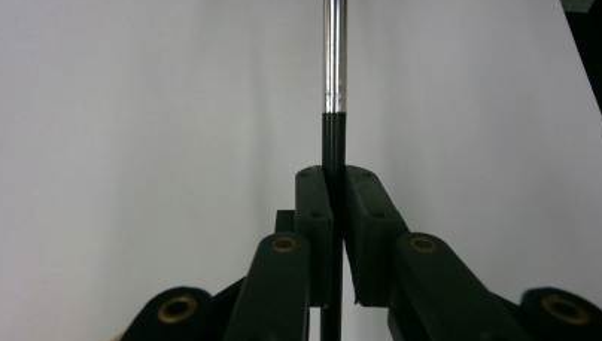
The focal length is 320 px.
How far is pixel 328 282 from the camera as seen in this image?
0.264ft

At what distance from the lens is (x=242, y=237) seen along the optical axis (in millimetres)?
182

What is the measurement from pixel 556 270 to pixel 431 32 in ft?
0.491

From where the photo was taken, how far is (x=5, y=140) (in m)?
0.242

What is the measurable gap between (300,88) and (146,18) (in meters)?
0.146

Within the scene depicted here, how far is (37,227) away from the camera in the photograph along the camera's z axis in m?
0.211

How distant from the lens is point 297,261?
64mm

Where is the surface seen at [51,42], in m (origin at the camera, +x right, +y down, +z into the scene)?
(-0.205, -0.105, 0.268)

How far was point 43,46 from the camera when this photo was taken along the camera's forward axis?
0.878ft

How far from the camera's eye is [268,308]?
52 mm

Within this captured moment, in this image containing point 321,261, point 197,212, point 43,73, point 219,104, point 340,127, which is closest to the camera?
point 321,261

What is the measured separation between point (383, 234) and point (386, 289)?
1.4 centimetres

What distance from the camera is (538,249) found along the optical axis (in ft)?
0.497

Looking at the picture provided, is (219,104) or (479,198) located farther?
(219,104)

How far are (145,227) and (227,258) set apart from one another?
0.187 ft

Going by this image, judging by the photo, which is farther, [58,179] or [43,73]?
[43,73]

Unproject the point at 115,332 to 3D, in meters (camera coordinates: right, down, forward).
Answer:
(-0.102, 0.089, 0.178)

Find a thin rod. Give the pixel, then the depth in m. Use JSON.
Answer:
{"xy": [333, 58], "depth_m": 0.093}
